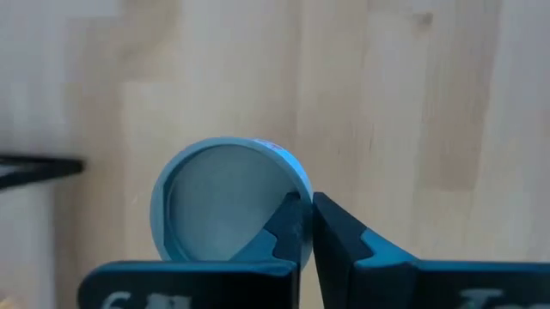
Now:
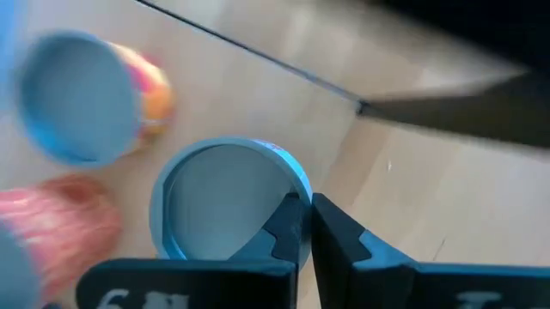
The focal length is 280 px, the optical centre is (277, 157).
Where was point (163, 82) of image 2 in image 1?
out of view
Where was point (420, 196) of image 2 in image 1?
hidden
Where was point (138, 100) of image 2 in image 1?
out of view
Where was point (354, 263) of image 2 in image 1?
on the gripper
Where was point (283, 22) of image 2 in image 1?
out of view
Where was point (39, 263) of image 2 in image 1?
out of view
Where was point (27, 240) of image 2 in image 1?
out of view
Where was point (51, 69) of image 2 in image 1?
out of view
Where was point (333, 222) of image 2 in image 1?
on the gripper
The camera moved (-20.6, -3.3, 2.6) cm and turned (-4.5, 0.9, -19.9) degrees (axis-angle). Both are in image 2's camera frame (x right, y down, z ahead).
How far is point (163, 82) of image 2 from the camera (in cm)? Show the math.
Match in image 1: out of view, so can't triangulate
Estimated depth ~ 15.0 cm
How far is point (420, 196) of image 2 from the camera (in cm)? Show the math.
Match in image 1: hidden, so can't triangulate
Estimated depth ~ 20.1 cm
